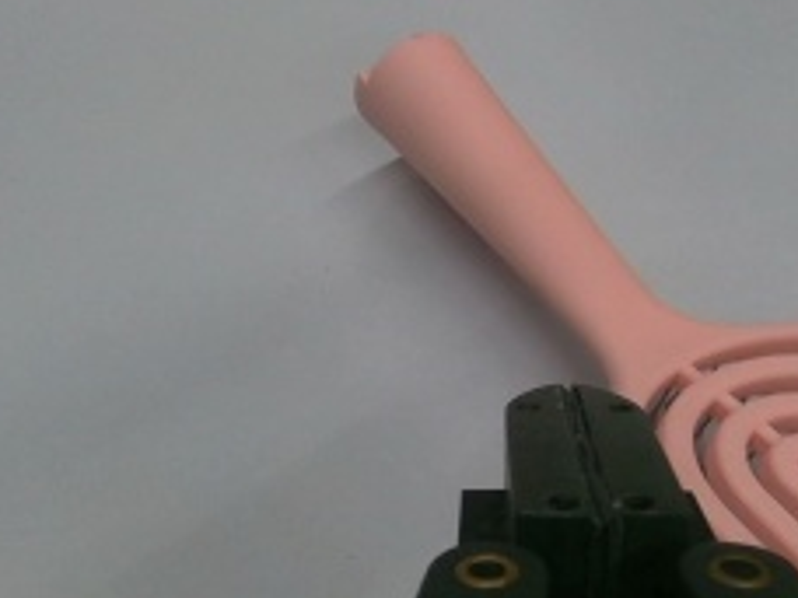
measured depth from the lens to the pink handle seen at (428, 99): 7 inches.
